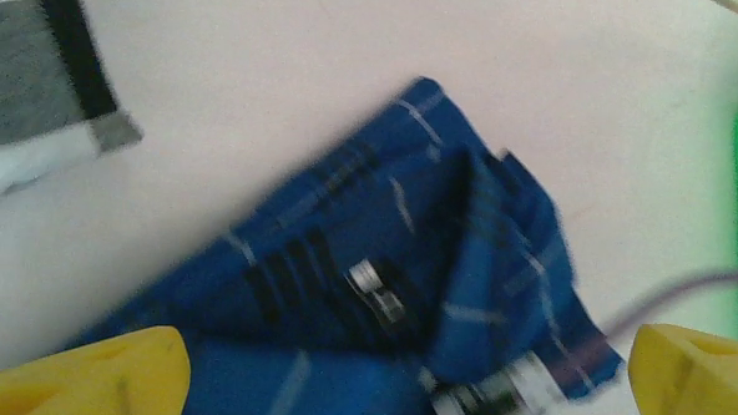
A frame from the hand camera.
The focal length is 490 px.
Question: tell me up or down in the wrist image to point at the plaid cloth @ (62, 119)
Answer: up

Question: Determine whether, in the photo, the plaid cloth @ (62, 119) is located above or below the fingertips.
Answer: above

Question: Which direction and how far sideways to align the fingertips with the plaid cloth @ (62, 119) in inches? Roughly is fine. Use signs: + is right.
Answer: -4

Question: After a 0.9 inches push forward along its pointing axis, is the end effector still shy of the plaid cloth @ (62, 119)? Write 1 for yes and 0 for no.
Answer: 1

